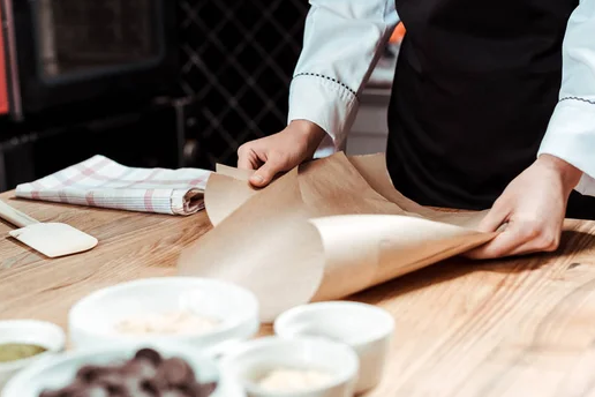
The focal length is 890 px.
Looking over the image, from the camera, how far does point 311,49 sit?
152 centimetres

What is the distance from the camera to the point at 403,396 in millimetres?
746

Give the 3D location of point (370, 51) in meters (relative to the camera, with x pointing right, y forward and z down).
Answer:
(0.12, 1.52, -0.25)

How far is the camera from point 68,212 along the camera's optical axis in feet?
4.34

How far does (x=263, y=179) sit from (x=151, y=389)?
671 mm

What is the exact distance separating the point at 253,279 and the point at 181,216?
0.38 metres

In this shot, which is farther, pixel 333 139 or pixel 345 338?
pixel 333 139

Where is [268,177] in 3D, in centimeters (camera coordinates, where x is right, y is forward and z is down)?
(-4, 126, -3)

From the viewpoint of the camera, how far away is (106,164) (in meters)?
1.51

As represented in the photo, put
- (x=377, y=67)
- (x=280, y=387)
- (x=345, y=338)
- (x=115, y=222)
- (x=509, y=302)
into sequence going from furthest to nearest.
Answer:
(x=377, y=67) > (x=115, y=222) > (x=509, y=302) > (x=345, y=338) > (x=280, y=387)

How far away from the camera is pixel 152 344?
660 millimetres

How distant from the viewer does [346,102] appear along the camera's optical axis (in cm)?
148

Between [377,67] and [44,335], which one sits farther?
[377,67]

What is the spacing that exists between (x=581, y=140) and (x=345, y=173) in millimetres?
326

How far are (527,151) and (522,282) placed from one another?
476mm

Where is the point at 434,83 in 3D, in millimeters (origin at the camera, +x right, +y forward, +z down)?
(231, 1518, -194)

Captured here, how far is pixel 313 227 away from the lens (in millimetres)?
978

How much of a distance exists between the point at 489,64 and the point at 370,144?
0.93 metres

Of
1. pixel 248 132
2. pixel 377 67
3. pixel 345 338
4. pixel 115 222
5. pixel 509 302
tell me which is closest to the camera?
pixel 345 338

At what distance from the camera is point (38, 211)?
1326 mm

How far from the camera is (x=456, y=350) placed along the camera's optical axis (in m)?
0.84

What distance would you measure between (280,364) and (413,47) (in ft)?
3.17

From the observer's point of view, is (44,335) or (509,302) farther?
(509,302)
